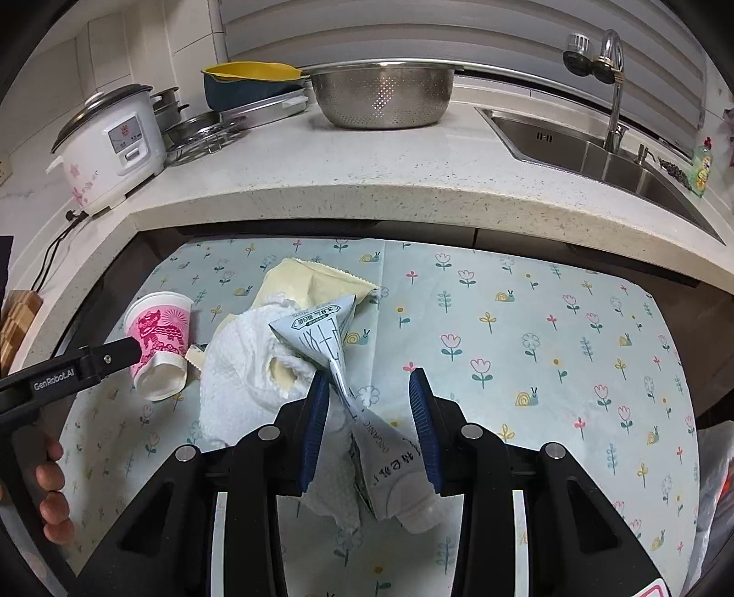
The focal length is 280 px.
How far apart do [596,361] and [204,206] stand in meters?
0.445

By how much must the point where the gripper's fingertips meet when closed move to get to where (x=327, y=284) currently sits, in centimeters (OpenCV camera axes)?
(-3.0, -5.3, 6.8)

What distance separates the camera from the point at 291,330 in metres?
0.122

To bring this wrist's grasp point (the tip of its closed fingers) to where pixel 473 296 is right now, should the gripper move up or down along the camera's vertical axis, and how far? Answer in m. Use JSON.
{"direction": "up", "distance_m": 0.047}

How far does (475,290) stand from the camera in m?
0.243

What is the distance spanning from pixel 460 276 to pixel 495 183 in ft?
0.332

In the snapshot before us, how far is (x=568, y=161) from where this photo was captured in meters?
0.540

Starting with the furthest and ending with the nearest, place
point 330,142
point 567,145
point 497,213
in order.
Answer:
point 567,145 > point 330,142 > point 497,213

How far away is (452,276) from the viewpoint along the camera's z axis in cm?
25.6

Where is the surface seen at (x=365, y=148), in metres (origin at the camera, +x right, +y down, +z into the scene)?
(-0.005, -0.201, 0.318)

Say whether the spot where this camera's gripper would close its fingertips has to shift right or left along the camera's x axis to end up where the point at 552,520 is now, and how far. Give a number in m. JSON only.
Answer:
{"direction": "right", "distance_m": 0.042}

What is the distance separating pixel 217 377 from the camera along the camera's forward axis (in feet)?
0.529

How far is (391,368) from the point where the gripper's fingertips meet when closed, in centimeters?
7.3

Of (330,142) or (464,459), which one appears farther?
(330,142)

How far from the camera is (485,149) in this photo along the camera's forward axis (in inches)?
12.26

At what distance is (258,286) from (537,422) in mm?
275

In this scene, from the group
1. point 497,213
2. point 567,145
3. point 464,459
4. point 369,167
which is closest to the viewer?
point 464,459

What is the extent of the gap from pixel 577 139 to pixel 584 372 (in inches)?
27.13

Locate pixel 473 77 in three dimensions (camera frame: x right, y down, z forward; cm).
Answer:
(27.9, -61.8, 53.6)

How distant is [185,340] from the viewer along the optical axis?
0.674 ft

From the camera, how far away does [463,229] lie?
0.903 feet

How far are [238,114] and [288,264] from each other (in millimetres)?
564

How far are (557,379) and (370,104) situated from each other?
1.360 feet

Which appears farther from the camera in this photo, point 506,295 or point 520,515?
point 506,295

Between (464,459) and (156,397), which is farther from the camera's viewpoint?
(156,397)

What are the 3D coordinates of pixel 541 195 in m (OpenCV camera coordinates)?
(0.170, -0.111, 0.227)

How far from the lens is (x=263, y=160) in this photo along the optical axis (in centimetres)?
33.3
